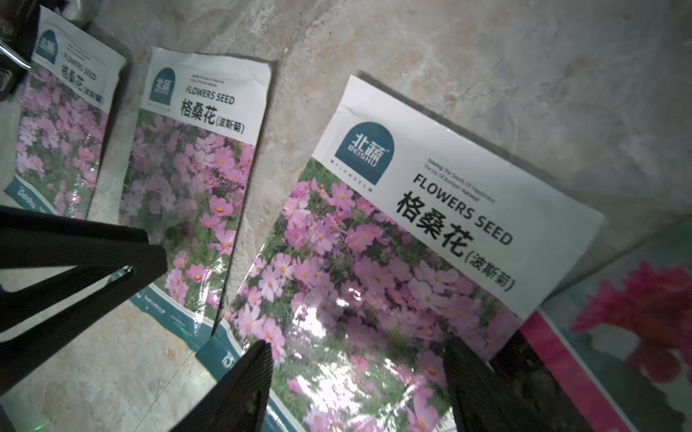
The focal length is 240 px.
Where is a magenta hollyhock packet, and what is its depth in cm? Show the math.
Location: (205, 93)
Edges: (157, 319), (213, 55)
Size in pixels = sqrt((213 - 157)**2 + (319 - 55)**2) = 270 px
True size ~ 16.9 cm
Distance = focal length * true size / size in pixels = 240 * 16.9 / 270 = 15.0 cm
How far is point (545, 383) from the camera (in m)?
0.090
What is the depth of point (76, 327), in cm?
11.0
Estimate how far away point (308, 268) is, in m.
0.123
